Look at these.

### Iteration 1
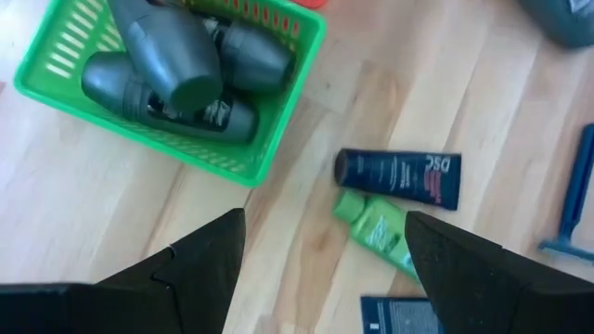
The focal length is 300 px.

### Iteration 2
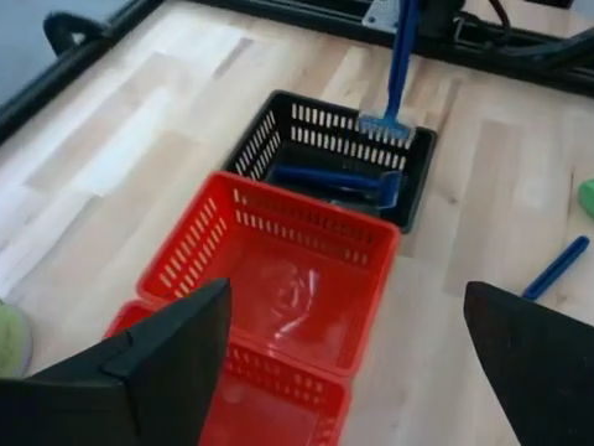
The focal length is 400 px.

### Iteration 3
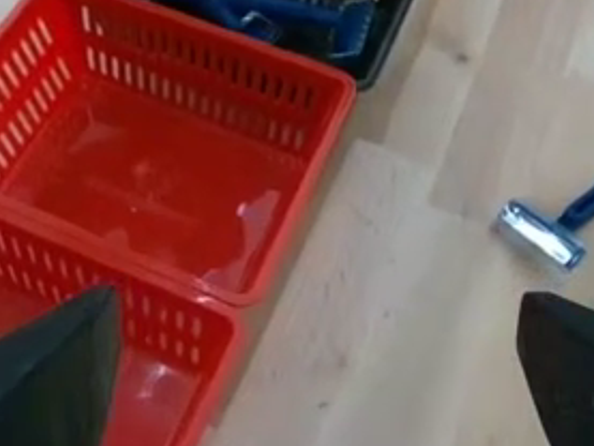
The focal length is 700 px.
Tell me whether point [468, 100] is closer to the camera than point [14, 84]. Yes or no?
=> no
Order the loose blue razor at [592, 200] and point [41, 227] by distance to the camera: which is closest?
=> point [41, 227]
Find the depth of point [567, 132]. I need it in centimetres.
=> 35.9
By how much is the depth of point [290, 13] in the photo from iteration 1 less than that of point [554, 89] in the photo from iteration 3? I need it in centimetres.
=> 18.7
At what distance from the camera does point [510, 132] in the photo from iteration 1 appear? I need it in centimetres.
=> 24.7
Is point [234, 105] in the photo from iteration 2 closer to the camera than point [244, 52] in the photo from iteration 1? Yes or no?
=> no
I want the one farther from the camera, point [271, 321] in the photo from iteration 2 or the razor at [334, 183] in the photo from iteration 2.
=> razor at [334, 183] in the photo from iteration 2
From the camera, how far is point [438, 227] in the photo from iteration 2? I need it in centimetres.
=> 35.0
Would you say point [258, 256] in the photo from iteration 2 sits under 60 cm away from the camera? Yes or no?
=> yes
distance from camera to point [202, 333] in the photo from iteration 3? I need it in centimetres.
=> 25.5
